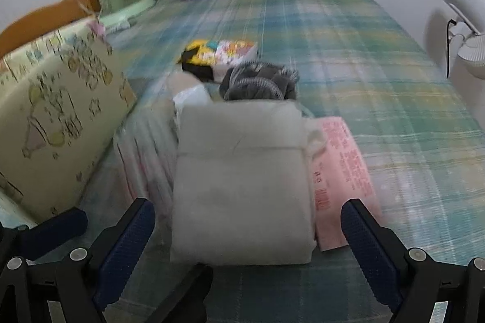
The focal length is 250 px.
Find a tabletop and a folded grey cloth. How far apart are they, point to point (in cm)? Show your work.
Tabletop: pixel (393, 79), depth ≈ 21.7 cm
Folded grey cloth: pixel (241, 178), depth ≈ 12.0 cm
Offset in the image plane ≈ 16.6 cm
Depth offset = 21.7 − 12.0 = 9.7 cm
Straight-line distance = √(offset in the image plane² + depth offset²) = √(16.6² + 9.7²) = 19.2 cm
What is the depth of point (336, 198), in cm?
13.5
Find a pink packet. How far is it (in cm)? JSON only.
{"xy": [344, 174], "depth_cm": 14.4}
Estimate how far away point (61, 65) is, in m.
0.14
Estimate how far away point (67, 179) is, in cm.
15.1
